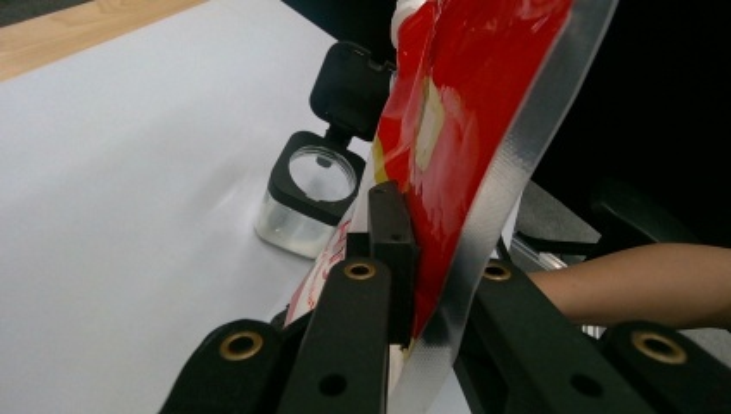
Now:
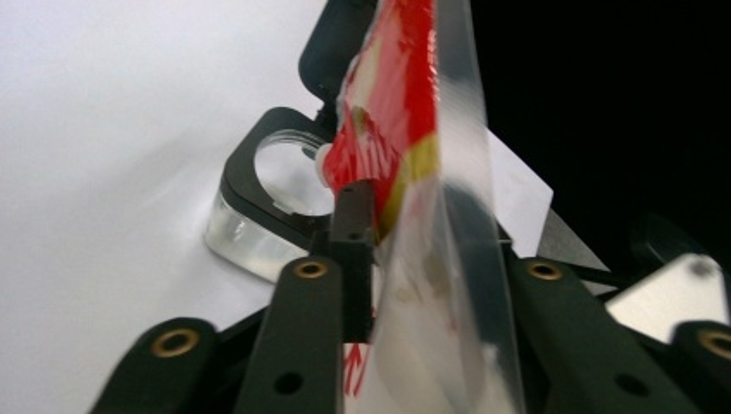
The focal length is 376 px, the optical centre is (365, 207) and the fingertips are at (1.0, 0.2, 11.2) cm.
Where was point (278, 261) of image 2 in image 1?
[314, 240]
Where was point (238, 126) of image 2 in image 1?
[266, 149]
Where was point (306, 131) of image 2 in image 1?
[320, 146]
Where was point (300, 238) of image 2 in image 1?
[329, 218]
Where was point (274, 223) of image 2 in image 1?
[309, 209]
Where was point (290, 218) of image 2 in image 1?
[319, 204]
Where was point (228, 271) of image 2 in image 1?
[275, 253]
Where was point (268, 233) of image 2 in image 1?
[305, 218]
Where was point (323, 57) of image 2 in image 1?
[324, 93]
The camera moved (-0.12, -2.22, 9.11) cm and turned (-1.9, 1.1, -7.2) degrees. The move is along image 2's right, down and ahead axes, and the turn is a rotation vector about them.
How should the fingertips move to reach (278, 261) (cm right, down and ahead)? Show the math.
In image 1: (314, 240)
Lens distortion: small
With the camera's turn undone = (314, 240) rotated by (1.9, -1.1, 7.2) degrees = (304, 220)
Parallax in y = 220 - 261 = -41 px
Pixels from centre = 220 - 207 = 13 px
Depth = (focal length · move down - pixels from centre · move ahead) / parallax = (376 · (-2.22) - 13 · 9.11) / (-41) = (-834.72 - 118.43) / (-41) = -953.15 / (-41) = 23.2 cm
Right of the camera = (x - centre x) · depth / focal length = (278 - 365) · 23.2 / 376 = -5.4 cm
Down from the camera = (y - centre y) · depth / focal length = (261 - 207) · 23.2 / 376 = 3.3 cm
Offset = (right, down, depth) - fingertips = (-5.4, 3.3, 23.2) - (1.0, 0.2, 11.2) = (-6.4, 3.1, 12.0) cm
Between the fingers? no
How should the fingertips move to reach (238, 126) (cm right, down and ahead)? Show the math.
In image 1: (266, 149)
Lens distortion: small
With the camera's turn undone = (266, 149) rotated by (1.9, -1.1, 7.2) degrees = (267, 123)
Parallax in x = 267 - 238 = 29 px
Pixels from centre = 267 - 365 = -98 px
Depth = (focal length · move right - pixels from centre · move ahead) / parallax = (376 · (-0.12) - (-98) · 9.11) / 29 = (-45.12 - (-892.78)) / 29 = 847.66 / 29 = 29.2 cm
Right of the camera = (x - centre x) · depth / focal length = (238 - 365) · 29.2 / 376 = -9.9 cm
Down from the camera = (y - centre y) · depth / focal length = (126 - 207) · 29.2 / 376 = -6.3 cm
Offset = (right, down, depth) - fingertips = (-9.9, -6.3, 29.2) - (1.0, 0.2, 11.2) = (-10.9, -6.5, 18.0) cm
Between the fingers? no
